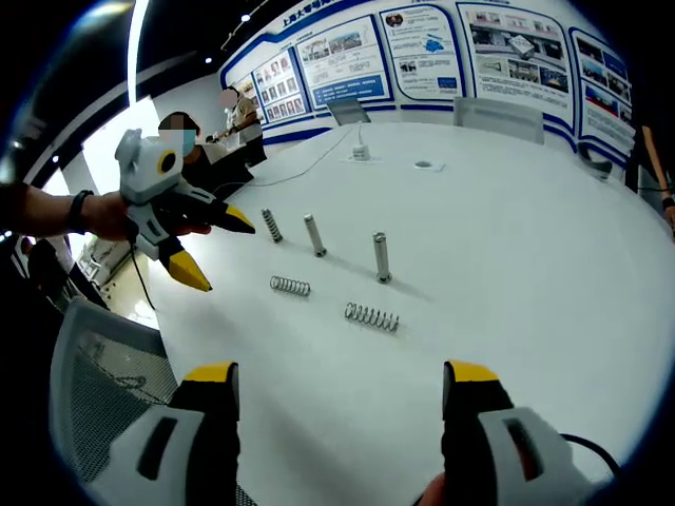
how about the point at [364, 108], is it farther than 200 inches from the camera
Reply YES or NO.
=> NO.
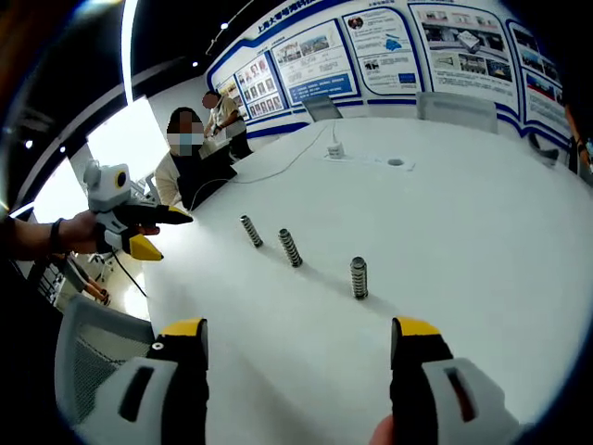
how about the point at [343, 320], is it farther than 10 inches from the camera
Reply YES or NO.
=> NO.
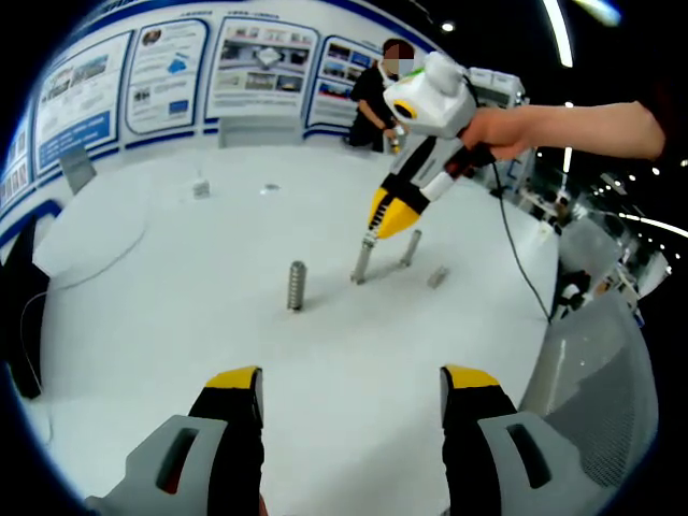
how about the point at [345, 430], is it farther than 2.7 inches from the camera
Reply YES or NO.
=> YES.
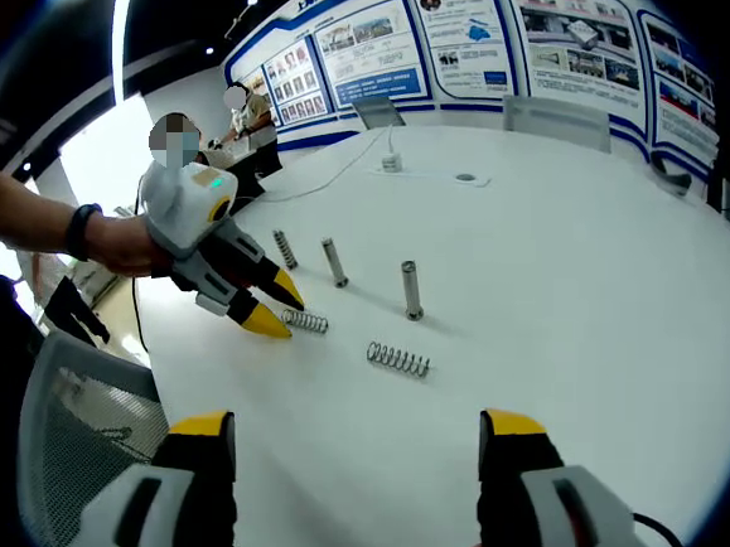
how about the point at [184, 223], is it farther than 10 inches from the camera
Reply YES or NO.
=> NO.
